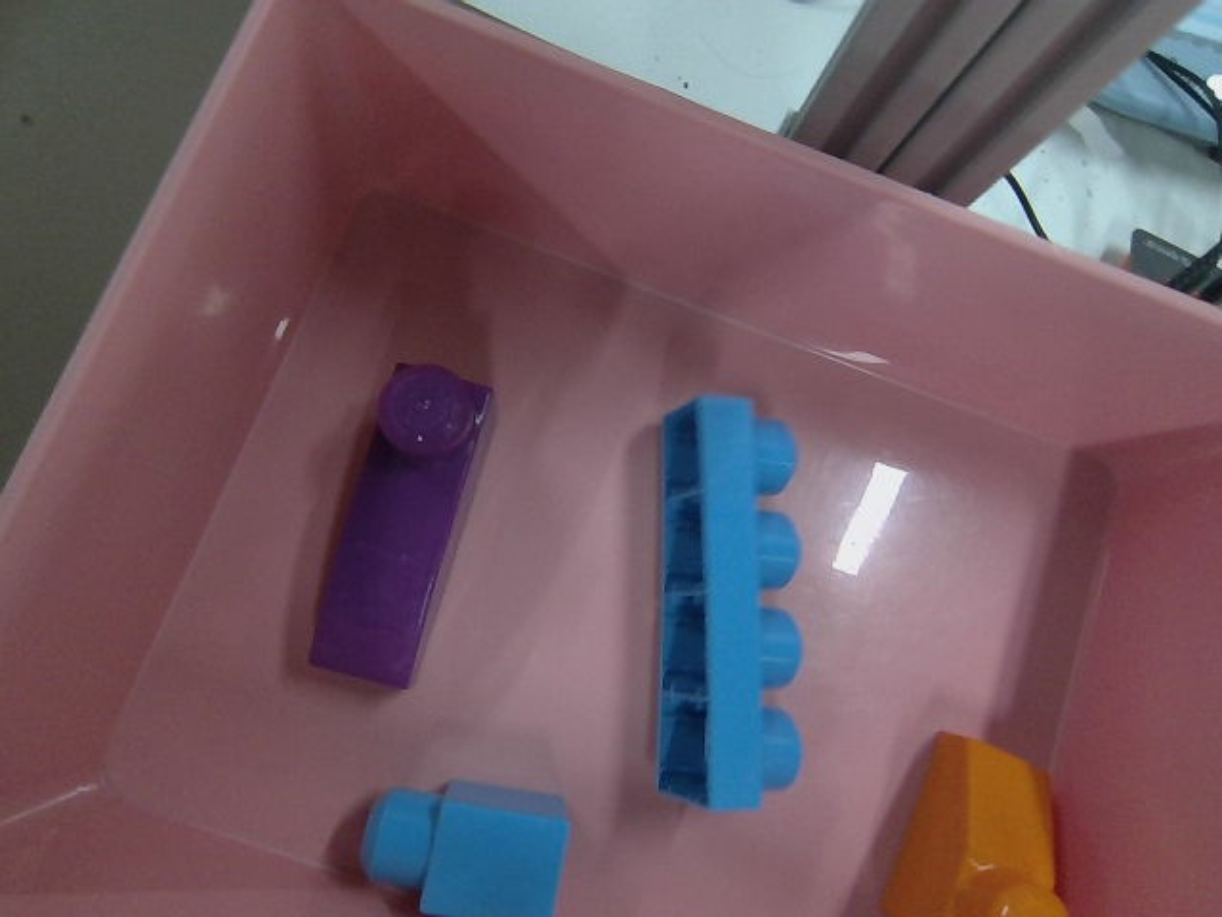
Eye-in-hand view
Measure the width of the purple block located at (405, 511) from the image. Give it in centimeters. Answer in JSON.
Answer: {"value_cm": 3.2}
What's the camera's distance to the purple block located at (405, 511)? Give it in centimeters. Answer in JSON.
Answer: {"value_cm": 27.5}
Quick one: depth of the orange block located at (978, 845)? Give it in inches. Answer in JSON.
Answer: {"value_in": 10.3}
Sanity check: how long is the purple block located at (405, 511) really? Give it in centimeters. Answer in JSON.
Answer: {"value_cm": 9.7}
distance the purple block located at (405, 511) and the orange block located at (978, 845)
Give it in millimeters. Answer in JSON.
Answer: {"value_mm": 199}
